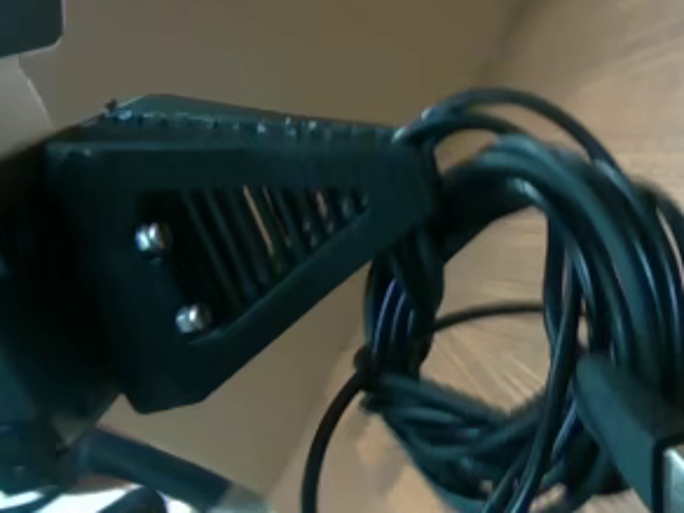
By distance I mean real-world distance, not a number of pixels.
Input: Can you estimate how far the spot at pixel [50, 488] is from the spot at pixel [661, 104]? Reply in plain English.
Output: ~437 mm
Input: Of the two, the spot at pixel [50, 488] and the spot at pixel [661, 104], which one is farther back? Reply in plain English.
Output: The spot at pixel [661, 104], it's more distant.
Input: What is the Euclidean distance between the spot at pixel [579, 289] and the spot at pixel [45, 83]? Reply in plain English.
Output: That's roughly 827 mm.
